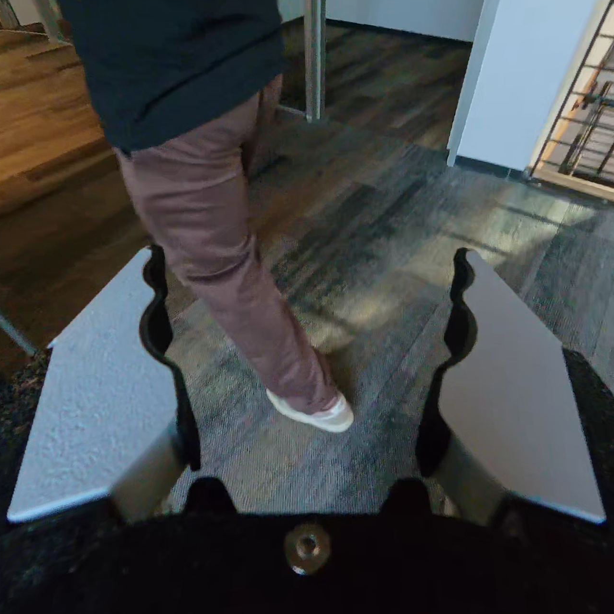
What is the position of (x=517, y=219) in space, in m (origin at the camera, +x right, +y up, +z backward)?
(0.990, 0.421, -1.765)

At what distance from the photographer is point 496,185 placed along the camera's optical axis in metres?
1.939

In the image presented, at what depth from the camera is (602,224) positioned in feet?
5.654

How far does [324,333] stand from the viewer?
137.7cm

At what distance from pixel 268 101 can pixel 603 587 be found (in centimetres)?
71.5

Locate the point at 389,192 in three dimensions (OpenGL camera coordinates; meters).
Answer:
(0.423, 0.593, -1.923)

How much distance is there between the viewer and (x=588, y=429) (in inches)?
2.78

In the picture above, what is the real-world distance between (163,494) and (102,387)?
0.079 ft

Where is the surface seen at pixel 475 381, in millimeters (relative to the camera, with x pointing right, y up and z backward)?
(35, -15, -80)

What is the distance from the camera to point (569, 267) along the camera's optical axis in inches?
61.22

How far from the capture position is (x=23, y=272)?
161.3cm

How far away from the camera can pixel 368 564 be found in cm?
5.1

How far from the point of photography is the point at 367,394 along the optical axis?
122.2cm

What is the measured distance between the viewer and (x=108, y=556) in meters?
0.052
